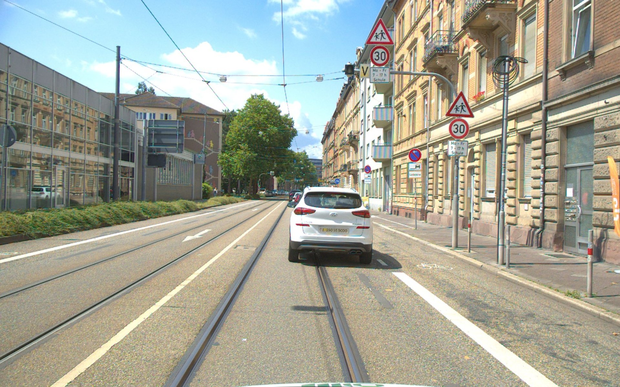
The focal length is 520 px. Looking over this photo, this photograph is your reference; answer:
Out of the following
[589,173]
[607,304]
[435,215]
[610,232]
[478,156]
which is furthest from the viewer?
[435,215]

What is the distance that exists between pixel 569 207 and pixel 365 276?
7572 mm

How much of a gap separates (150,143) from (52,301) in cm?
3816

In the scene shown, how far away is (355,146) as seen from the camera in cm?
6424

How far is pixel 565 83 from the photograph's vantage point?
46.7 feet

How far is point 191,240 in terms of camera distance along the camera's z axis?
619 inches

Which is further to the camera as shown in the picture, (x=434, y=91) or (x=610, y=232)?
(x=434, y=91)

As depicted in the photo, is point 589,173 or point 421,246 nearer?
point 589,173

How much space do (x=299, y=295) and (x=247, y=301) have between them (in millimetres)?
855

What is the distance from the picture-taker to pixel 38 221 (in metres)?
15.9

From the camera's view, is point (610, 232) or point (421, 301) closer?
point (421, 301)

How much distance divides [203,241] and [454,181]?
1336 cm

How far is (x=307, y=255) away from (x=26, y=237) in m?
8.64

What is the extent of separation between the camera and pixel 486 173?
20.5 m

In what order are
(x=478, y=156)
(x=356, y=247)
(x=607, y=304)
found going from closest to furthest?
(x=607, y=304), (x=356, y=247), (x=478, y=156)

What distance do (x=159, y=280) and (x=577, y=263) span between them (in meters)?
9.18

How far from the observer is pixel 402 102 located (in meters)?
35.7

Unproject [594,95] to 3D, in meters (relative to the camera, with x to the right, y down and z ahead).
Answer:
(6.87, -2.21, 12.80)

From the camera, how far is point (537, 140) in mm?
15786

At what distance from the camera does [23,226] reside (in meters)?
14.8

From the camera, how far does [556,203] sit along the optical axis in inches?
572

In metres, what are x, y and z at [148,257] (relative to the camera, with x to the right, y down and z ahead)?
(-3.71, 1.44, 11.63)

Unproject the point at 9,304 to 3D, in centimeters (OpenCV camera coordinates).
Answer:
(-398, 141, 679)
